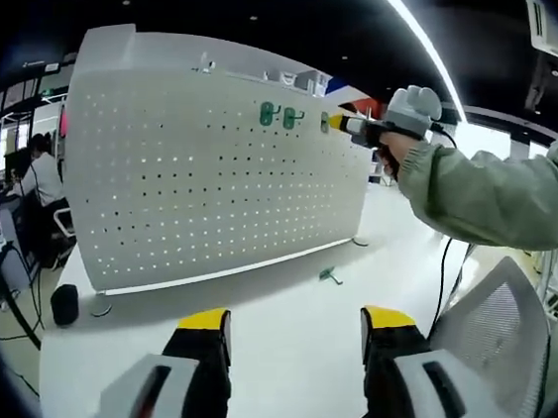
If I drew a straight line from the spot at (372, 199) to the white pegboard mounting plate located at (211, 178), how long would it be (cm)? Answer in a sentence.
A straight line from the spot at (372, 199) to the white pegboard mounting plate located at (211, 178) would be 116.6 centimetres long.
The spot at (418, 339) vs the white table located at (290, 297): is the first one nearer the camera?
yes
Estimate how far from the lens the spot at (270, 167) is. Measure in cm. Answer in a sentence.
The spot at (270, 167) is at a depth of 39.0 centimetres.
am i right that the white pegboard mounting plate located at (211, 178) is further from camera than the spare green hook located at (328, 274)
no
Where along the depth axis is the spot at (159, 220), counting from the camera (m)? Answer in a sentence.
The camera is separated from the spot at (159, 220) by 0.300 metres.
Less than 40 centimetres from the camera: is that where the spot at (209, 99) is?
yes
